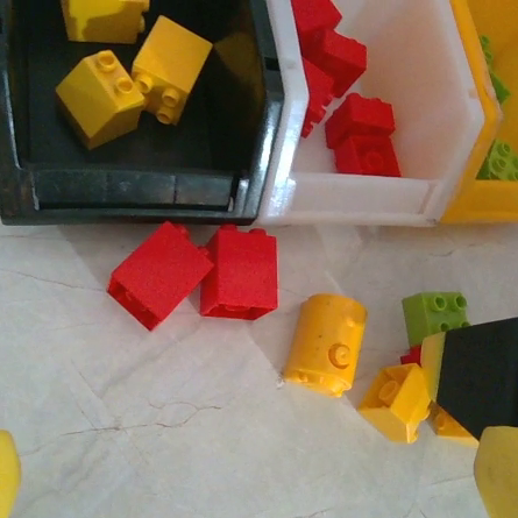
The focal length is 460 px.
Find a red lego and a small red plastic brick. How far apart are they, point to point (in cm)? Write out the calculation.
Red lego: at (359, 116), depth ≈ 27.8 cm
Small red plastic brick: at (168, 267), depth ≈ 21.2 cm
Gap across the image ≈ 14.1 cm
Depth gap = 27.8 − 21.2 = 6.6 cm
Total distance = √(gap across the image² + depth gap²) = √(14.1² + 6.6²) = 15.6 cm
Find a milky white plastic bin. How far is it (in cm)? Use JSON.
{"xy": [418, 70], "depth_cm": 27.8}
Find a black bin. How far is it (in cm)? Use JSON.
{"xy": [185, 154], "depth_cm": 26.4}
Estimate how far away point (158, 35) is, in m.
0.242
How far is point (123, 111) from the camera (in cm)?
23.0
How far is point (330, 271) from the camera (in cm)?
28.0
